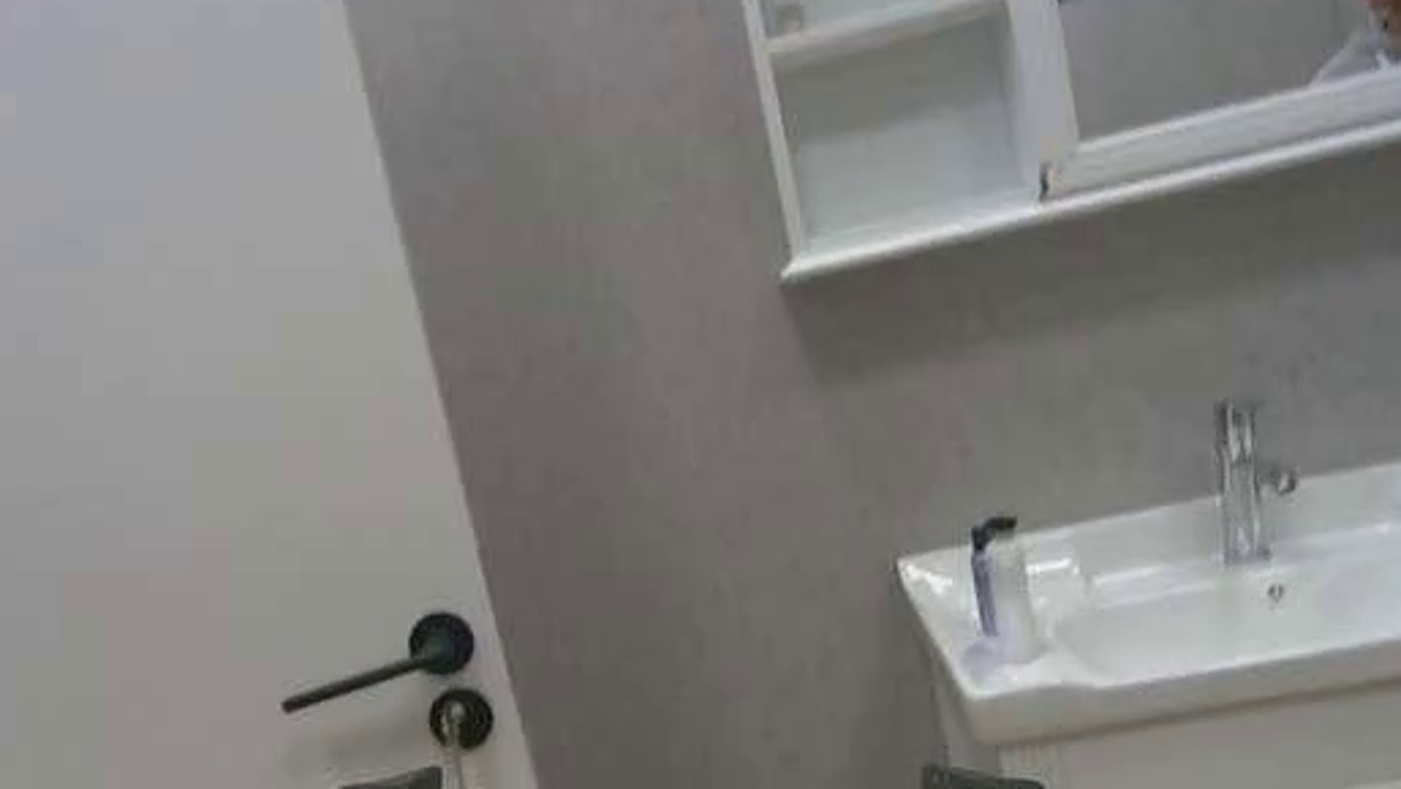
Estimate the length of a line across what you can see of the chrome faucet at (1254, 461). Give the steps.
Physical span ~ 17.7 cm
Opposite edges: (1250, 404), (1262, 559)
Apparent span = sqrt((1262 - 1250)**2 + (559 - 404)**2) = 155 px
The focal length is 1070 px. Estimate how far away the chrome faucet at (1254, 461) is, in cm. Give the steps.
Distance = focal length * physical span / apparent span = 1070 * 17.7 / 155 = 122.2 cm
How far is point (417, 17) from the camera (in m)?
1.25
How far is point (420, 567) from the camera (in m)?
0.83
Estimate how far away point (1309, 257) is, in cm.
119.2
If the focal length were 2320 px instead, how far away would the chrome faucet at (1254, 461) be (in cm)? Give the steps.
Distance = focal length * physical span / apparent span = 2320 * 17.7 / 155 = 264.9 cm
